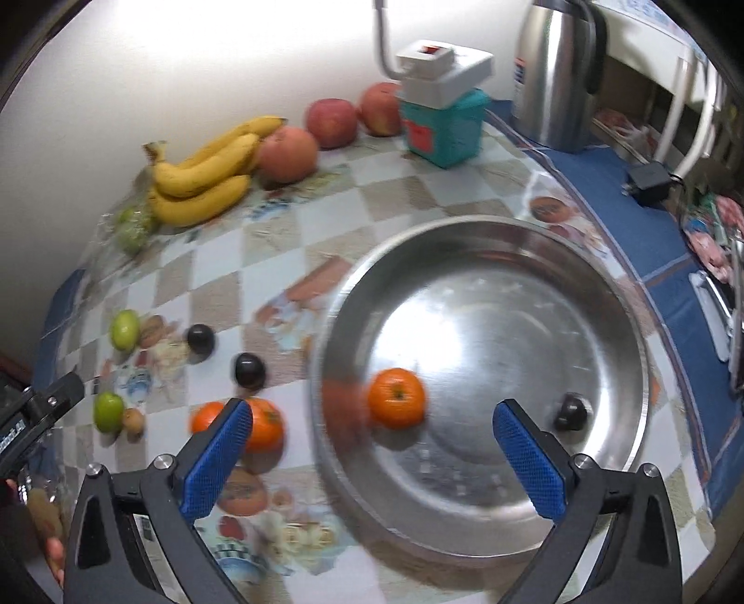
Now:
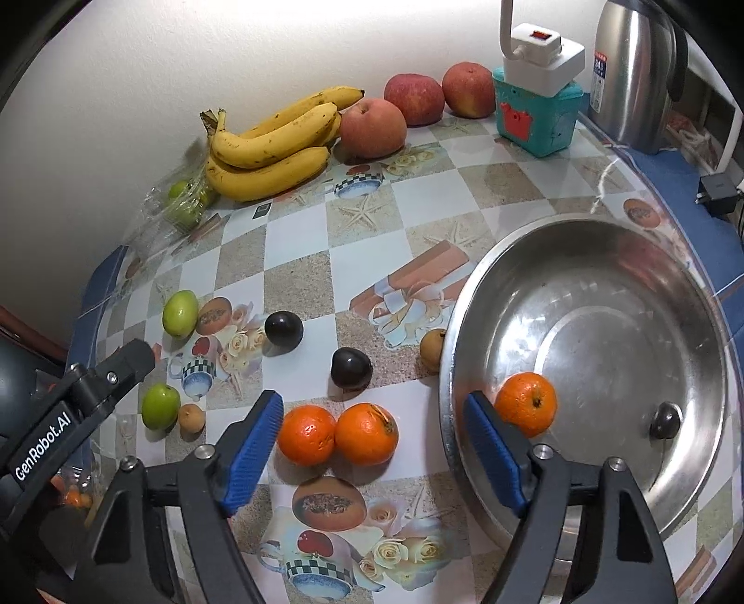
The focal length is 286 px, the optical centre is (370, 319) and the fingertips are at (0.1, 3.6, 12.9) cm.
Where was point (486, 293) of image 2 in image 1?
[358, 300]
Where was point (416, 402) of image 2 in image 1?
[303, 398]
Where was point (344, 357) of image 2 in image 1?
[241, 361]
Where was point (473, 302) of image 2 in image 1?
[342, 308]
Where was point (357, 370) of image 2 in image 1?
[251, 371]
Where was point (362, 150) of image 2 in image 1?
[277, 176]
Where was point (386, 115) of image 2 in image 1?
[295, 142]
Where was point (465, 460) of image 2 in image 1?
[334, 452]
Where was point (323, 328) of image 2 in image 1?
[232, 337]
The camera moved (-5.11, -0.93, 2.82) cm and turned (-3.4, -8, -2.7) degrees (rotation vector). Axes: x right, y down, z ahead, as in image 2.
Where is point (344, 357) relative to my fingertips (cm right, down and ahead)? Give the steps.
Same point in image 1: (241, 361)
Lens distortion: too large to triangulate
Depth by eye ~ 17.6 cm
Right of the camera = (x - centre x) * depth / focal length = (344 - 370) * 17.6 / 286 = -1.6 cm
Down from the camera = (y - centre y) * depth / focal length = (357 - 319) * 17.6 / 286 = 2.3 cm
From the fingertips = (right, down, depth) - fingertips = (-1.6, 2.3, 17.6) - (0.1, 3.6, 12.9) = (-1.7, -1.3, 4.7) cm
Between the fingers? no
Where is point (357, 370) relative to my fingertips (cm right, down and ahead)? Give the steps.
Same point in image 1: (251, 371)
Lens distortion: too large to triangulate
Depth by eye ~ 17.5 cm
Right of the camera = (x - centre x) * depth / focal length = (357 - 370) * 17.5 / 286 = -0.8 cm
Down from the camera = (y - centre y) * depth / focal length = (370 - 319) * 17.5 / 286 = 3.1 cm
From the fingertips = (right, down, depth) - fingertips = (-0.8, 3.1, 17.5) - (0.1, 3.6, 12.9) = (-0.9, -0.5, 4.6) cm
Between the fingers? no
